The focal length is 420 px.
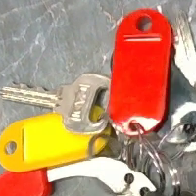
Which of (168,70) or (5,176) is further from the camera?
(5,176)

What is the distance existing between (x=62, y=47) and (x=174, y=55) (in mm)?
48

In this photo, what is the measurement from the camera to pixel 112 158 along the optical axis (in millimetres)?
164

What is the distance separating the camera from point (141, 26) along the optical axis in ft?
0.548

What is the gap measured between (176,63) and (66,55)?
47mm

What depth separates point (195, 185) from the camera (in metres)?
0.151

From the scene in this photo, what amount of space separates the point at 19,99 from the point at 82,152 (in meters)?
0.040

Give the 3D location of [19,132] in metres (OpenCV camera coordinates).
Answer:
(-0.030, 0.014, 0.178)

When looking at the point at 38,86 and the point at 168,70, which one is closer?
the point at 168,70

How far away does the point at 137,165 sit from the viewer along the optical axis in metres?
0.160

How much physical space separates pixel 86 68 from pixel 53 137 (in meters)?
0.031

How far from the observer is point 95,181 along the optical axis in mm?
168

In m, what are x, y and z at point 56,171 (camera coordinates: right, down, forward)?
(-0.016, 0.029, 0.173)

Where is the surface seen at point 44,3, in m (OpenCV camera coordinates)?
(-0.021, -0.038, 0.190)

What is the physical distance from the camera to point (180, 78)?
159 millimetres

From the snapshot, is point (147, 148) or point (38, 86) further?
point (38, 86)

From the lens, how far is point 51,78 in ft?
0.600

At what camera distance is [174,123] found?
156 mm

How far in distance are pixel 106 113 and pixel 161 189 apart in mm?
36

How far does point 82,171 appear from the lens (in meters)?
0.168
